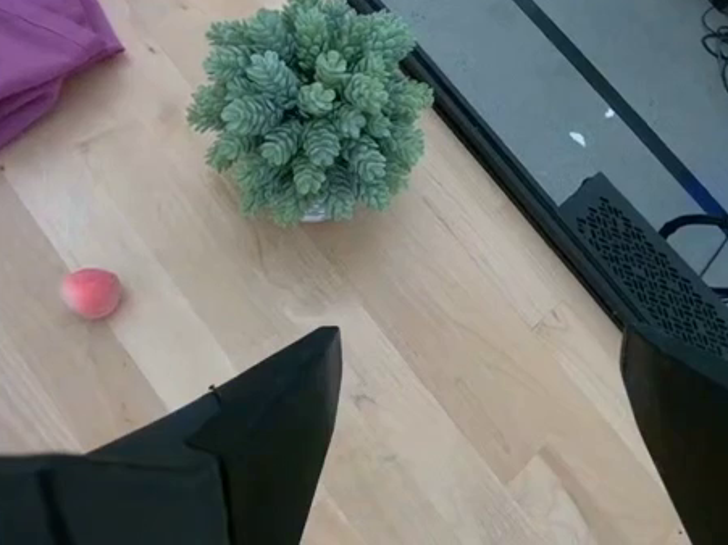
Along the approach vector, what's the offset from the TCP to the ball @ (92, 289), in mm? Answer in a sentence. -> In the gripper's forward direction, the gap from the tips to the ball @ (92, 289) measures 206 mm.
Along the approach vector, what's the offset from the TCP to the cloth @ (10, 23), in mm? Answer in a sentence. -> In the gripper's forward direction, the gap from the tips to the cloth @ (10, 23) measures 304 mm.
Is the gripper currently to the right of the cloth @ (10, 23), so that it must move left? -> yes
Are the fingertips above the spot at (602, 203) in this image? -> No.
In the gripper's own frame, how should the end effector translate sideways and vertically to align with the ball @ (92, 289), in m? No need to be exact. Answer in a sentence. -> The gripper should go 0.23 m to the left and 0.08 m down.
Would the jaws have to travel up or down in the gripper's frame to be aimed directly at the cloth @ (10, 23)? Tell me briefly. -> It's up in the gripper's frame.
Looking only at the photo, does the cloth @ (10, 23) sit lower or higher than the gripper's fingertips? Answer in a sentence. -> The cloth @ (10, 23) is higher in the photo.
